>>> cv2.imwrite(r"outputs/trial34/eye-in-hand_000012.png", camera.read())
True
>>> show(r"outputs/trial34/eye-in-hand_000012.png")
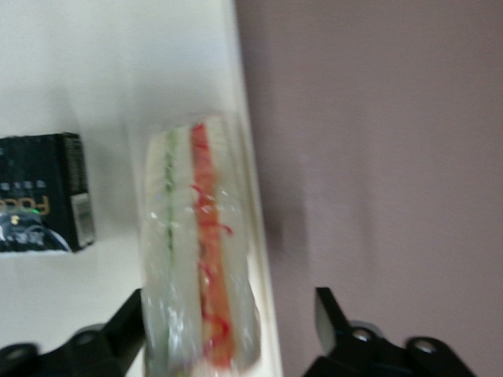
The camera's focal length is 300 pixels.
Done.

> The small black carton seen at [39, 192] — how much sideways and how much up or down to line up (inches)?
left: 4.5, up: 1.9
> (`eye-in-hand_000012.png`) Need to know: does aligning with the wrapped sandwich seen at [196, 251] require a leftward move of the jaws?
Yes.
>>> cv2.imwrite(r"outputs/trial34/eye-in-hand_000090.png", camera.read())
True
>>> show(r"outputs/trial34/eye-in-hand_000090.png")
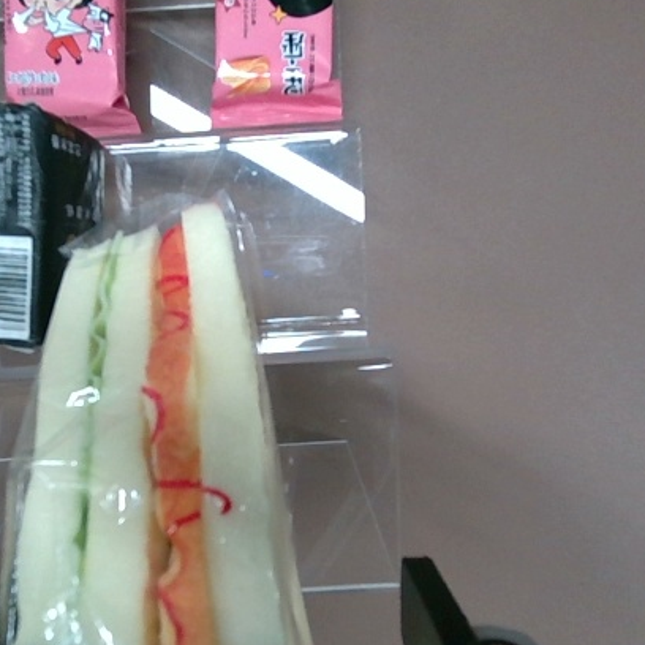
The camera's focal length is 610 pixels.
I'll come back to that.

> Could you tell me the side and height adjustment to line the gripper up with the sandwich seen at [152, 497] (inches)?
left: 0.6, up: 1.1
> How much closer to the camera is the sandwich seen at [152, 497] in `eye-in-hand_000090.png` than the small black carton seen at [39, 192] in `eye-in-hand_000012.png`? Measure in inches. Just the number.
2.0
